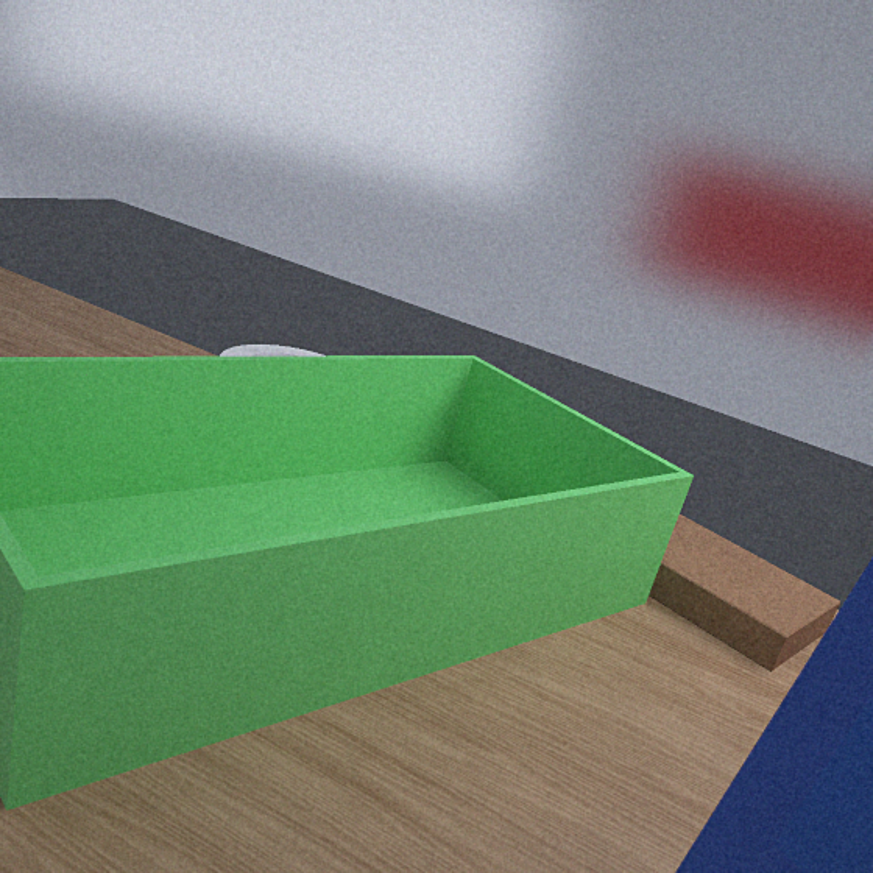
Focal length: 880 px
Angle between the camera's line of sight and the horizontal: 21 deg
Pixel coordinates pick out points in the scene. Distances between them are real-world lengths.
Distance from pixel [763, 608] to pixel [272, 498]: 31 centimeters
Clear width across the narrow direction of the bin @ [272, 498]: 19 centimeters
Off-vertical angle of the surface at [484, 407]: 0 deg
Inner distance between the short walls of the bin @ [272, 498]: 37 centimeters
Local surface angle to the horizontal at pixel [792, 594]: 0 deg
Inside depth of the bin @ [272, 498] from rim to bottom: 8 centimeters
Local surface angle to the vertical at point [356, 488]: 90 deg
